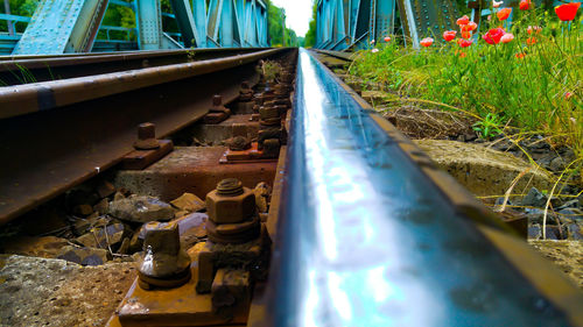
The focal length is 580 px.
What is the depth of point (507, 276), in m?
0.232
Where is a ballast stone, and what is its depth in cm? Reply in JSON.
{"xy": [141, 208], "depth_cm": 75.5}
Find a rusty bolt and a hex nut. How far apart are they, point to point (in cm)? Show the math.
Rusty bolt: at (163, 251), depth ≈ 50.6 cm
Hex nut: at (230, 206), depth ≈ 46.5 cm
Gap across the image ≈ 7.6 cm
Depth gap = 50.6 - 46.5 = 4.1 cm
Total distance = √(gap across the image² + depth gap²) = √(7.6² + 4.1²) = 8.6 cm
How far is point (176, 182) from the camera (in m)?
0.878
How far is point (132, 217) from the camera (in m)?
0.748
